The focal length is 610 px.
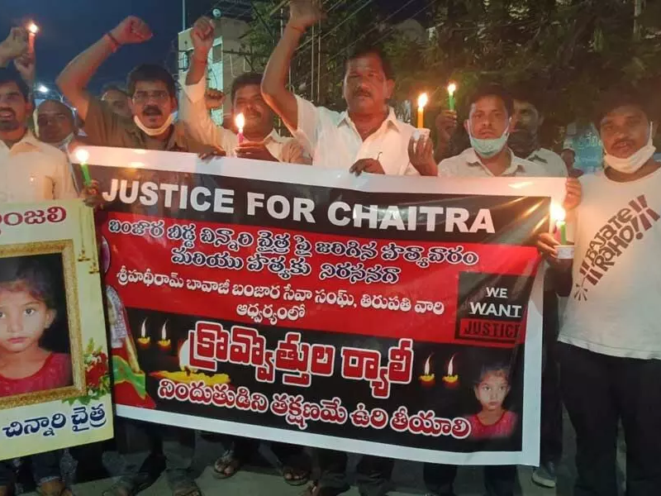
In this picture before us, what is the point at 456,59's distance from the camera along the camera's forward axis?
980 centimetres

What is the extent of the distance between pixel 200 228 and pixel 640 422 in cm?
210

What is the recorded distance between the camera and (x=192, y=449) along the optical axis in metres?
3.18

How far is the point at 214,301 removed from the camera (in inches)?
115

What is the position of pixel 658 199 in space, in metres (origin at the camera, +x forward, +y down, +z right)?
(2.49, -0.19, 1.32)

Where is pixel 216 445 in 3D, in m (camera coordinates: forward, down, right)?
(3.71, 1.21, -0.70)

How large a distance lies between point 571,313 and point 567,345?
0.48 ft

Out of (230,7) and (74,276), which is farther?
(230,7)

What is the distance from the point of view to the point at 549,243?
2604mm

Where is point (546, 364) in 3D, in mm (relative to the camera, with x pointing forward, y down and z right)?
(3281, 624, 1152)

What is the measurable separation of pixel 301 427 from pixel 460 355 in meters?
0.83

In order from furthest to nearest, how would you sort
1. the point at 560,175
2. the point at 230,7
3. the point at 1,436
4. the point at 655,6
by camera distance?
the point at 230,7, the point at 655,6, the point at 560,175, the point at 1,436

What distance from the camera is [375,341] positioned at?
9.35 feet

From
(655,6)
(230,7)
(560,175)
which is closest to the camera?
(560,175)

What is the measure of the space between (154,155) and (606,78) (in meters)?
6.34

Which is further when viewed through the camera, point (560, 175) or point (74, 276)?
point (560, 175)

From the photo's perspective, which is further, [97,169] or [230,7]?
[230,7]

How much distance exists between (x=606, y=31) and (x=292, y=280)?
6.41 metres

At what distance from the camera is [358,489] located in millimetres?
3222

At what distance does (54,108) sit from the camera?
14.0ft

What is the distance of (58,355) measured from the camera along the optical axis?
2.86 m

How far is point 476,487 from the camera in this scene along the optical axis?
3.27 meters

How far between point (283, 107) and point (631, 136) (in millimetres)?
1667
